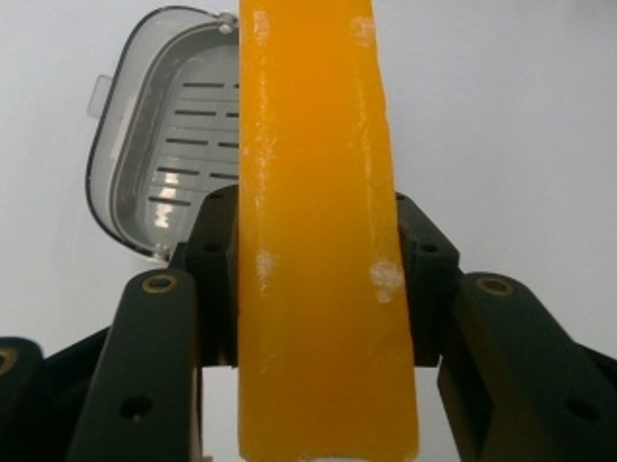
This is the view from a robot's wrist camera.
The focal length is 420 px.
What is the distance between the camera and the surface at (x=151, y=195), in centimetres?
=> 20.7
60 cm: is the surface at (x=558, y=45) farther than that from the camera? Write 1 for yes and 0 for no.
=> 0
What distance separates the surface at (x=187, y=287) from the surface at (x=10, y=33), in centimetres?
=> 29.3
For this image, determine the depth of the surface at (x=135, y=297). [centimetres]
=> 7.1
